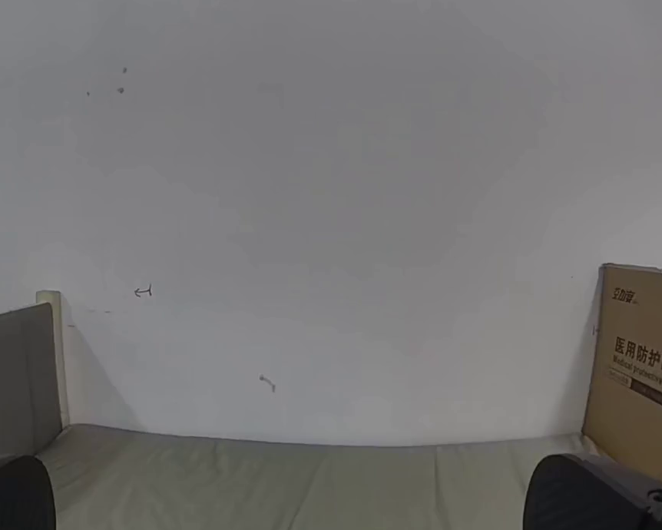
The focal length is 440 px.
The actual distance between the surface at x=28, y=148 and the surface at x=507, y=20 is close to 140.3 cm.
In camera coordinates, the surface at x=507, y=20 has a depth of 104.7 cm.
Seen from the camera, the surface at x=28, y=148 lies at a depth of 101.1 cm.
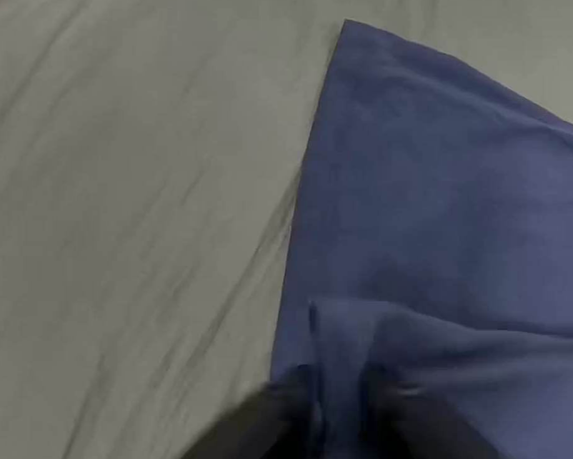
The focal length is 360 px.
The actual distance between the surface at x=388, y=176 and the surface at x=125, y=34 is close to 18.4 cm.
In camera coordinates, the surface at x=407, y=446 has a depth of 6.5 cm.
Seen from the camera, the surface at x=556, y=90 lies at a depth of 24.6 cm.
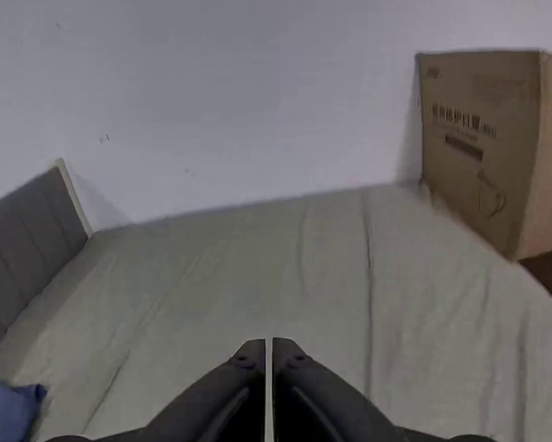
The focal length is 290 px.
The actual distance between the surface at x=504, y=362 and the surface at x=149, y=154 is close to 124.2 cm.
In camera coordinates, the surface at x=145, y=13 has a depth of 79.5 cm.
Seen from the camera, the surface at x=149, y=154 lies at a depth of 105.0 cm.
